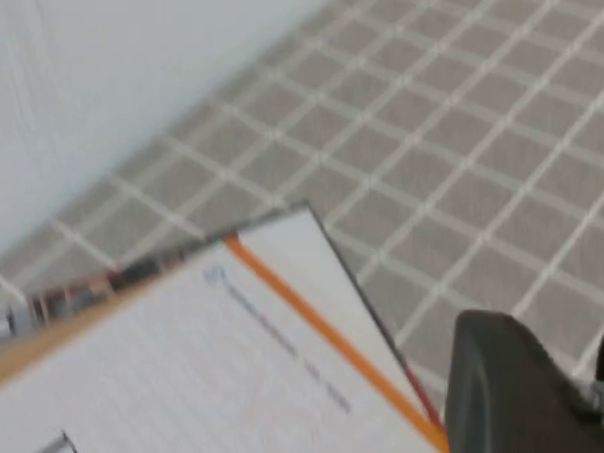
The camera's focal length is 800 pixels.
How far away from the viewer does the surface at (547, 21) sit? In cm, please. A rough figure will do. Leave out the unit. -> 62
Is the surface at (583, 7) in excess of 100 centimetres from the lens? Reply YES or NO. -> NO
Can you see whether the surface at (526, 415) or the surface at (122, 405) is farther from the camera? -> surface at (122, 405)
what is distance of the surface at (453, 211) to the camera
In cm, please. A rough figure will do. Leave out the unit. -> 49
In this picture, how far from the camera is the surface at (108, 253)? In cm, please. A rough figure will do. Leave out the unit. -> 48
